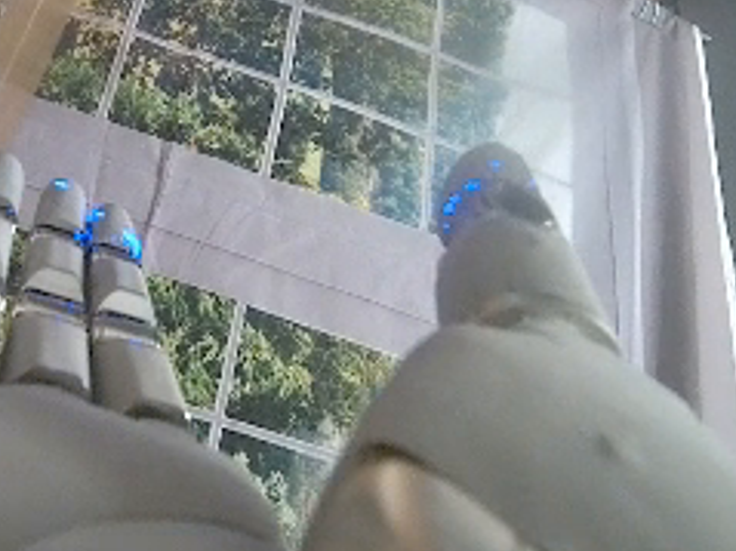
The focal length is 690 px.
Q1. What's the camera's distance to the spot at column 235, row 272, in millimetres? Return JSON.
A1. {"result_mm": 718}

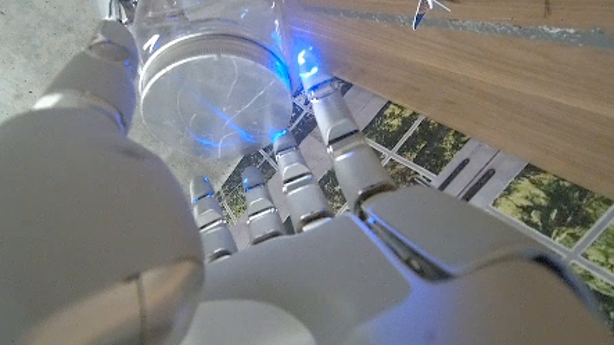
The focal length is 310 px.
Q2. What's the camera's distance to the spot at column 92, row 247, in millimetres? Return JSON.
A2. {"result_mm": 45}

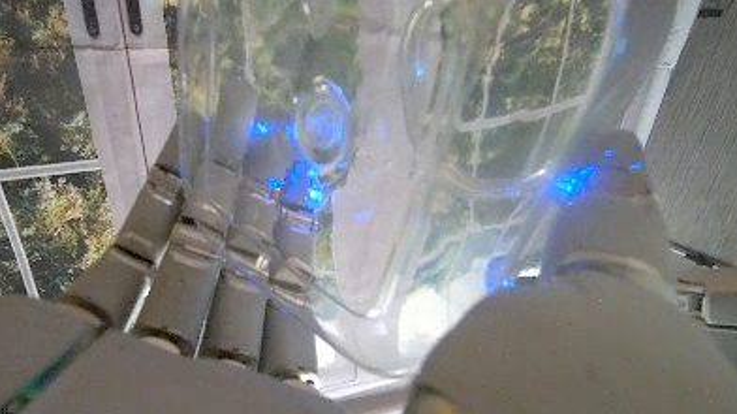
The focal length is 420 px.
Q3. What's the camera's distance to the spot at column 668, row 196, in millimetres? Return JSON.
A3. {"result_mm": 1842}

